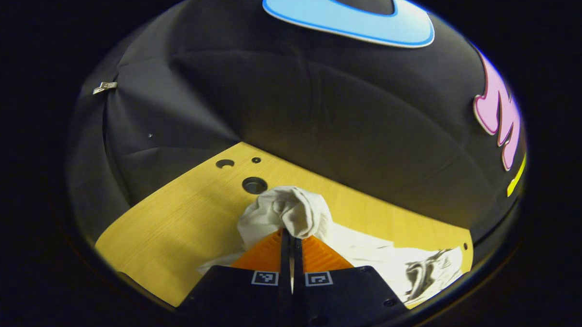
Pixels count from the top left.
Input: Determine whether the spot at (359, 142) is located at a distance greater than 0.5 m from the camera. (Y/N)
Output: N
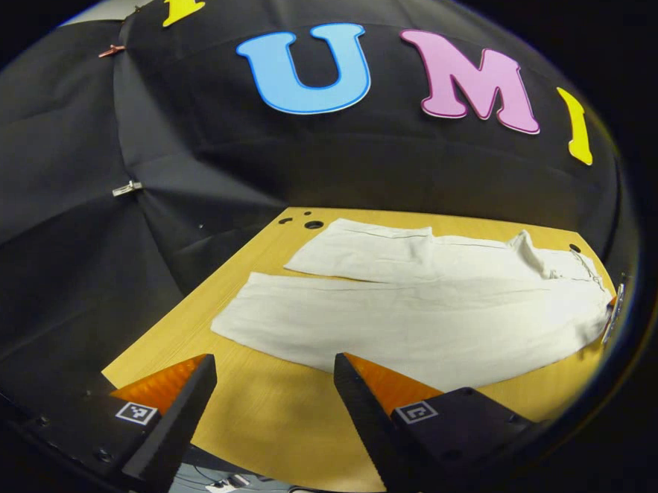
Input: Determine whether the spot at (310, 154) is located at a distance greater than 0.3 m from the camera. (Y/N)
Output: Y
